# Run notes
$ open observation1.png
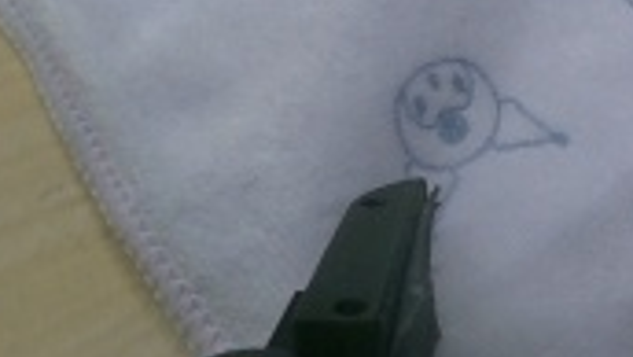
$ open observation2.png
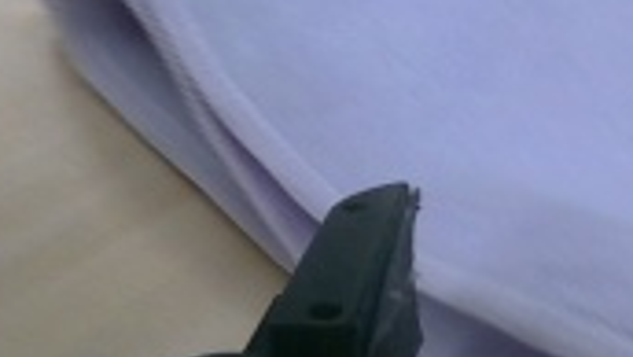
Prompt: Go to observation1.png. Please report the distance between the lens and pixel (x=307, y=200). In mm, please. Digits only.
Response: 111

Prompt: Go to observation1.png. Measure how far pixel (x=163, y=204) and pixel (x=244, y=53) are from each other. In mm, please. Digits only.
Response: 32

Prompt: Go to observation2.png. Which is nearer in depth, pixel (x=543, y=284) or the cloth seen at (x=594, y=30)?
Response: pixel (x=543, y=284)

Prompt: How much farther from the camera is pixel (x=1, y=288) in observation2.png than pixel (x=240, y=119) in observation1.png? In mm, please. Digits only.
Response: 55

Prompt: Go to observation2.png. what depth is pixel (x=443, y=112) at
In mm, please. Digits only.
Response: 196

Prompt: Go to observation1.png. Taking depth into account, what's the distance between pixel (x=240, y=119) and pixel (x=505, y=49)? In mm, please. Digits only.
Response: 49

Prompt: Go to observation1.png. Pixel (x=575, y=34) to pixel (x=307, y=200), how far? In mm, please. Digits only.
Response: 65

